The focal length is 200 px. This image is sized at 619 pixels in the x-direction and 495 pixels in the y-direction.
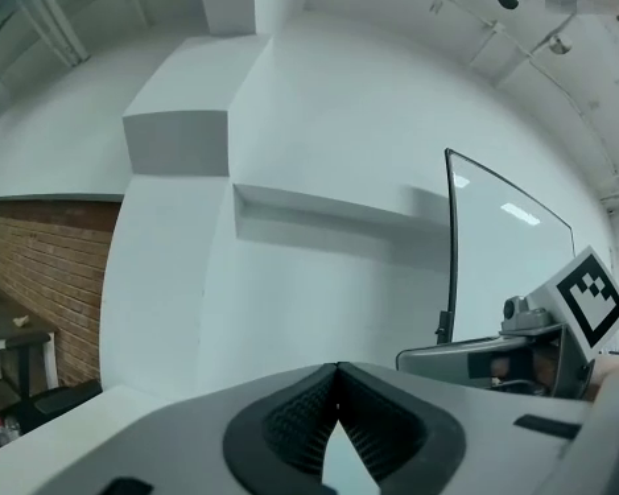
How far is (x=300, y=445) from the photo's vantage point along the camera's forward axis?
0.196 feet

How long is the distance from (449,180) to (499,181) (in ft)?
1.045

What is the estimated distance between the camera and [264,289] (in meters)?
0.736

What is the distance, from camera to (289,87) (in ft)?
2.534

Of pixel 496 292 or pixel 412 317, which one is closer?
pixel 496 292

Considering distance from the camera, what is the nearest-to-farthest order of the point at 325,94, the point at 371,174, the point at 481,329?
the point at 481,329 < the point at 371,174 < the point at 325,94

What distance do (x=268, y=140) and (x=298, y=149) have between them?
118 millimetres

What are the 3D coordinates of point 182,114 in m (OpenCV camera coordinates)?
(-0.380, -0.400, 0.499)

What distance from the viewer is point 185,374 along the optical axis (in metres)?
0.474

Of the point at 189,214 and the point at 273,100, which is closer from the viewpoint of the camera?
the point at 189,214

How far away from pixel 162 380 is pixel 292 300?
1.687 ft

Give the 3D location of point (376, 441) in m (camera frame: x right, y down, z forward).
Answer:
(0.027, 0.082, 0.058)

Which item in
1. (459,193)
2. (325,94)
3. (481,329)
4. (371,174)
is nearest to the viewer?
(481,329)

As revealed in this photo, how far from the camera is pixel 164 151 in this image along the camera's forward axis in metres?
0.565

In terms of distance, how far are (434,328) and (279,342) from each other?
2.260 ft

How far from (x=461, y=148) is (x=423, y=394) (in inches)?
47.01

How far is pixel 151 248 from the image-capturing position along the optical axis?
55.5 centimetres

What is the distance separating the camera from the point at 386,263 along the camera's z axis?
2.619 feet

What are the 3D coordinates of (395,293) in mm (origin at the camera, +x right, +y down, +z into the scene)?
(360, 192, 773)

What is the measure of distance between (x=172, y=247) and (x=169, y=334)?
0.260m

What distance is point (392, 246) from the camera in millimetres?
818

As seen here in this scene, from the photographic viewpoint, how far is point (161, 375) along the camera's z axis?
46.6 cm

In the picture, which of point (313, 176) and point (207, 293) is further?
point (313, 176)
